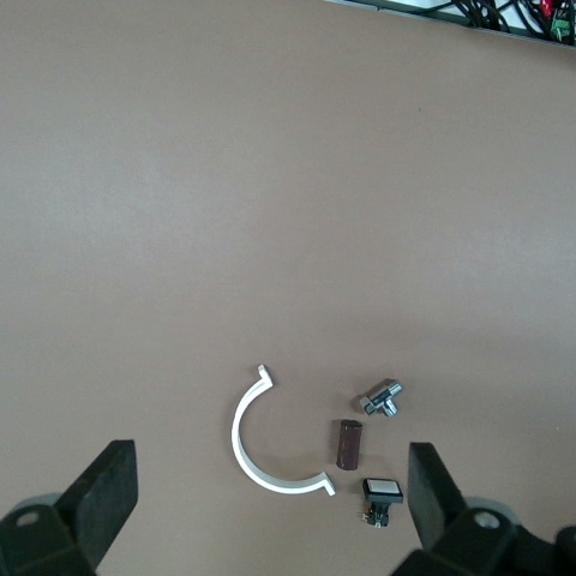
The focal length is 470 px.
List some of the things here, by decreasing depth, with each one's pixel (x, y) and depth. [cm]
1. black plastic part: [377, 514], 63.7 cm
2. white curved plastic part: [322, 480], 62.9 cm
3. metal pipe fitting: [381, 399], 62.6 cm
4. dark brown cylinder: [348, 451], 62.2 cm

